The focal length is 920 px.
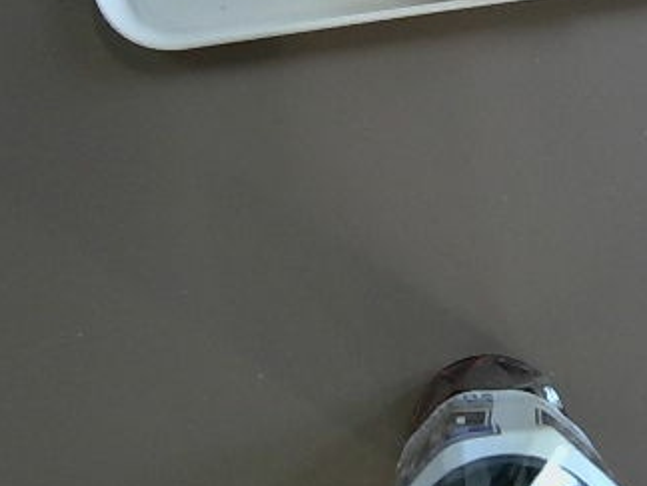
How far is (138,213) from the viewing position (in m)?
0.41

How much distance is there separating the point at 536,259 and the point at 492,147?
0.169 ft

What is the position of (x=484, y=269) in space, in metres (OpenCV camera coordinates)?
(0.069, 0.011, 0.391)

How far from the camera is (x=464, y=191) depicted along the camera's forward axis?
393 mm

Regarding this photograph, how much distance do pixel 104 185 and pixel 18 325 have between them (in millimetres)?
71

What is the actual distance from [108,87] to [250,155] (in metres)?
0.07

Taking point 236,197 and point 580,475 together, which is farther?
point 236,197

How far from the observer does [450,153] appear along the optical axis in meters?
0.40

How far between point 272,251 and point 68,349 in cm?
9.8

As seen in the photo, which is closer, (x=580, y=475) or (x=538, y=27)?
(x=580, y=475)

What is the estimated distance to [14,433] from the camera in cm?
42.0

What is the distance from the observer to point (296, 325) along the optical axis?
40.3cm

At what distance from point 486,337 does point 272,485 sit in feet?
0.36

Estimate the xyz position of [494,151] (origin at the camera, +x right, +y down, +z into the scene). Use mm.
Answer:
(73, -40, 392)

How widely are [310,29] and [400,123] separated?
0.184ft

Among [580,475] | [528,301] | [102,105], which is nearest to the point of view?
[580,475]

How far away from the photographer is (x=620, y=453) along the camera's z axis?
1.249 feet

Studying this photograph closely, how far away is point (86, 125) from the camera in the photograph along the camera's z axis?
1.376 feet

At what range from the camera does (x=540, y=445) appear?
0.732 feet

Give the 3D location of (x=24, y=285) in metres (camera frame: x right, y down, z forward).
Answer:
(-0.130, 0.018, 0.421)

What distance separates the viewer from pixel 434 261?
395mm

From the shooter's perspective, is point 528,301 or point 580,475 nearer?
point 580,475

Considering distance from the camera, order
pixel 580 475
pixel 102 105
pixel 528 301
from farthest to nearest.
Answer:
1. pixel 102 105
2. pixel 528 301
3. pixel 580 475
